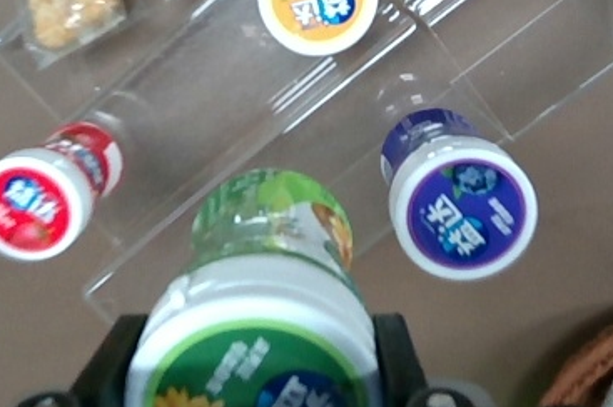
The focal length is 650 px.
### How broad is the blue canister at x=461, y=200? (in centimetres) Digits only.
5.3

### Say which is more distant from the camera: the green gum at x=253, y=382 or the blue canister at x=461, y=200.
blue canister

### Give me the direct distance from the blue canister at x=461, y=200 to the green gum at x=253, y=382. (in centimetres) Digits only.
13.7

